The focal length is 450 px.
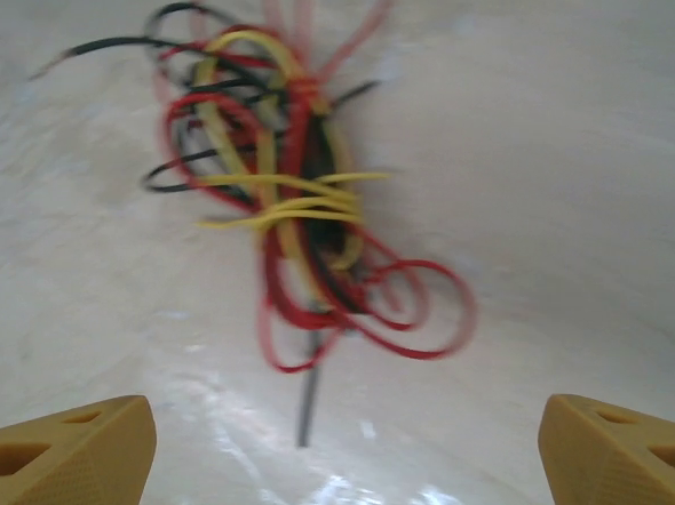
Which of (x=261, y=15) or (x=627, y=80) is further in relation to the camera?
(x=261, y=15)

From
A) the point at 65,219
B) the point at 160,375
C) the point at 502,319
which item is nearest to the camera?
the point at 502,319

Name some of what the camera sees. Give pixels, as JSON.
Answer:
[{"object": "cables", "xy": [299, 232]}]

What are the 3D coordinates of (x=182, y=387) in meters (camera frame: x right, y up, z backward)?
(-0.080, -0.070, -0.233)

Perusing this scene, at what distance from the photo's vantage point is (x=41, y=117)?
0.272 metres

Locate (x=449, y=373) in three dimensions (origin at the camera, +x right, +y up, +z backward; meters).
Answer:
(0.051, -0.055, -0.204)

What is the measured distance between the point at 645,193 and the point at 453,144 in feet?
0.282

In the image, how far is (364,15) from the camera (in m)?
0.232

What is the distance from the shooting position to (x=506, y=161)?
8.21 inches

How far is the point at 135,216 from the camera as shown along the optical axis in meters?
0.250

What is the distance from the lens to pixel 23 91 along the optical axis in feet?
0.909

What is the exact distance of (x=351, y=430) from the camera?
211mm

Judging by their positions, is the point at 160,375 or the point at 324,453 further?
the point at 160,375

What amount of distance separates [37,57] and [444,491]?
0.334 m

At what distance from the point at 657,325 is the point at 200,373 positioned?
0.212 metres

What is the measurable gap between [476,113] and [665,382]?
0.468 feet

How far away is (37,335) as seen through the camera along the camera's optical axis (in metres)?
0.256

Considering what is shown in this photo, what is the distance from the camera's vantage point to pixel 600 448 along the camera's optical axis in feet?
0.240
